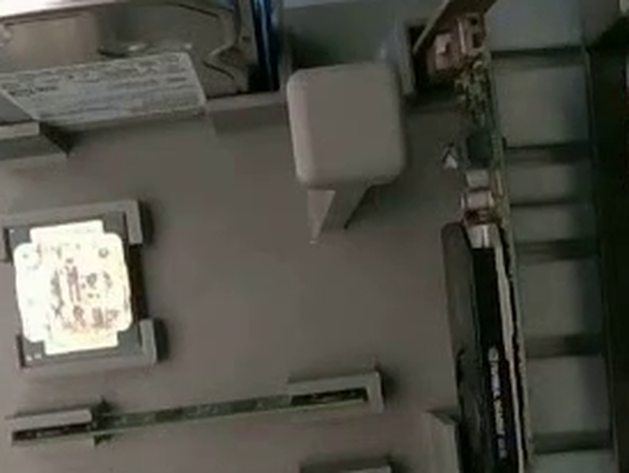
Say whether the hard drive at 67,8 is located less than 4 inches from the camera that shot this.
no
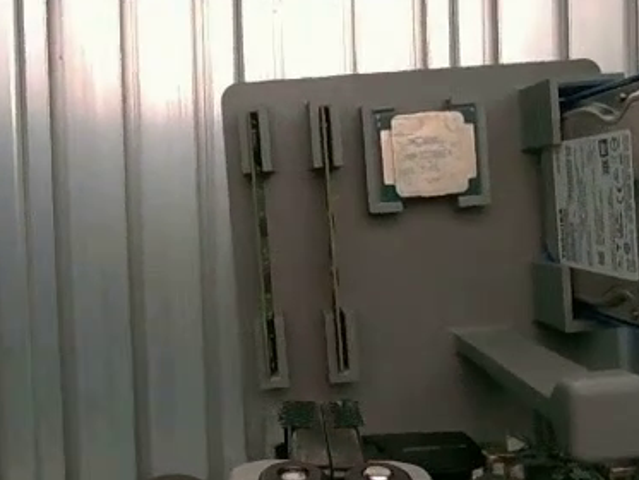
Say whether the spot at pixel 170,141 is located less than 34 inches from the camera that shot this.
yes
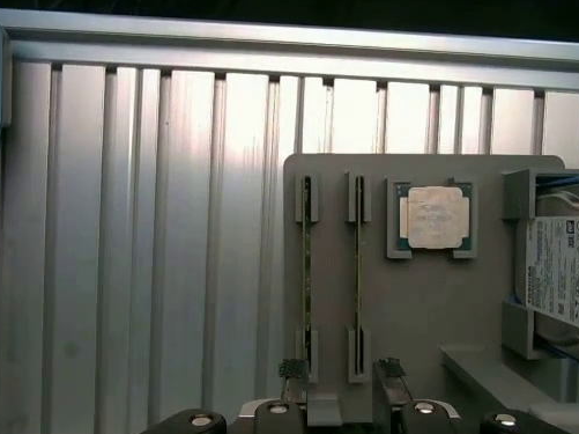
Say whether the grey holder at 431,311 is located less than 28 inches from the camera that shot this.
yes
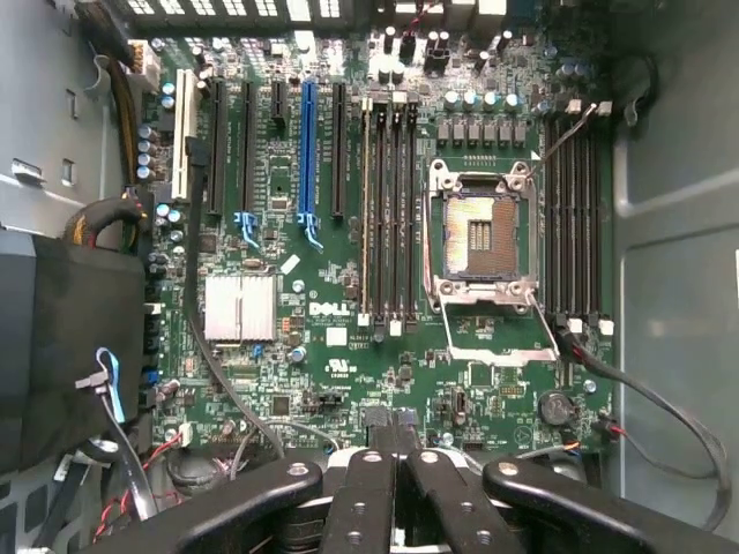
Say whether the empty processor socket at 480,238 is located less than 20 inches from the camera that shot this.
yes
